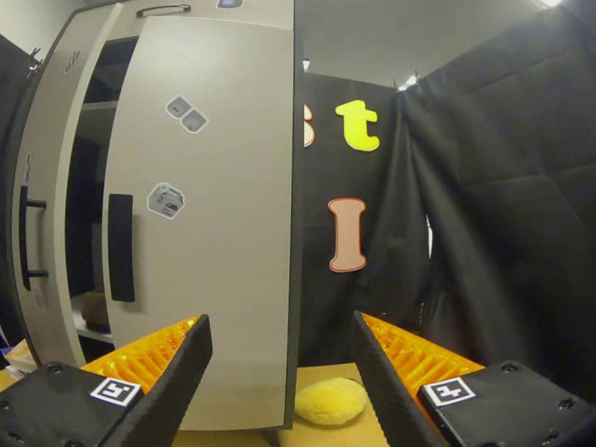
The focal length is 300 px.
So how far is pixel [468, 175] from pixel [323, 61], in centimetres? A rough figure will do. Around 93 cm, point to point.
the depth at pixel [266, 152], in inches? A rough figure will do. The depth is 15 in.
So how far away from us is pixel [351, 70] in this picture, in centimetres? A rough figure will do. Around 126 cm.
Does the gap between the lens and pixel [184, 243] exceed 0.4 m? no
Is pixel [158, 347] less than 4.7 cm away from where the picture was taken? no
